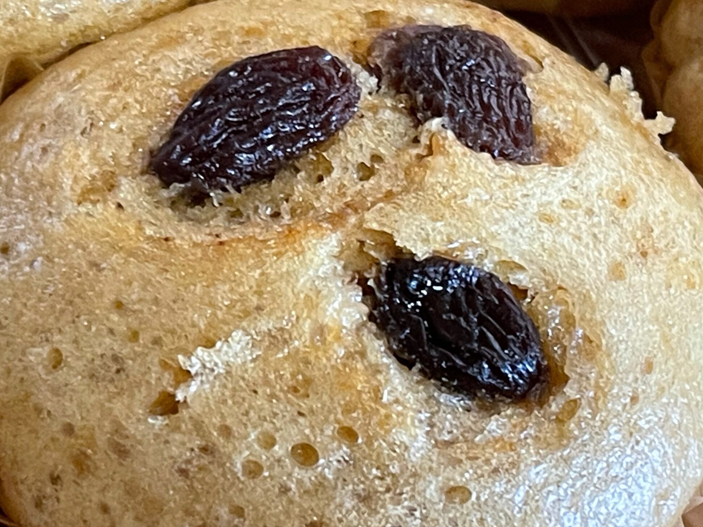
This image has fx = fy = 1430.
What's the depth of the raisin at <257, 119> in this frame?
~0.092 meters
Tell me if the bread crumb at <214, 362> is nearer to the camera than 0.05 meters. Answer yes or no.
no
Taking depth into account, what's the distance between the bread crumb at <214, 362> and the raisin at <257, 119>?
~0.016 meters
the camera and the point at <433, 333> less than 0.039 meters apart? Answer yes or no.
no
